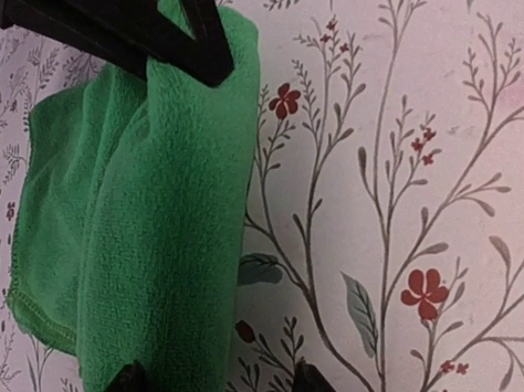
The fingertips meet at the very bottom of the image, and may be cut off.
For alignment with the green towel at pixel (126,246), the direction of travel is left.
In this camera frame, the fingers aim at the green towel at pixel (126,246) once they move up.
